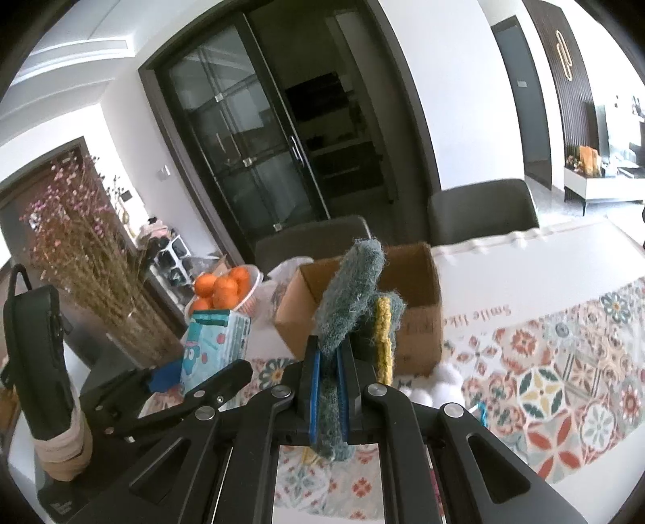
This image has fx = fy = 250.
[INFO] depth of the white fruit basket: 603 mm
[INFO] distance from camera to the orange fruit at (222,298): 560 mm
